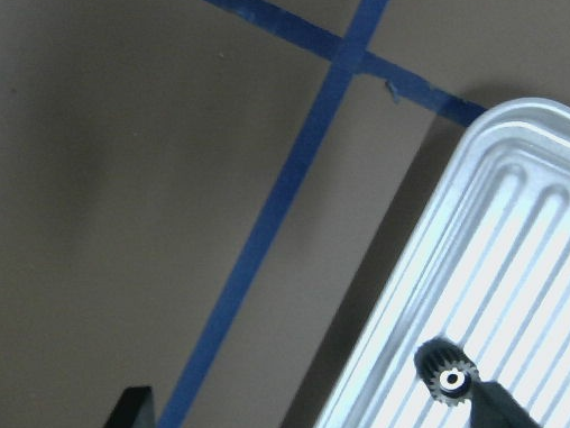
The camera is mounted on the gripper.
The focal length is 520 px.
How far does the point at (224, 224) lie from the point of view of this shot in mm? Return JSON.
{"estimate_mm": 213}
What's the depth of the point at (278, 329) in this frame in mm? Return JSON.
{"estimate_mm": 220}
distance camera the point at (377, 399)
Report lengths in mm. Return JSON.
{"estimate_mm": 224}
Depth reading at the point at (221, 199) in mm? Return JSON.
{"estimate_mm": 211}
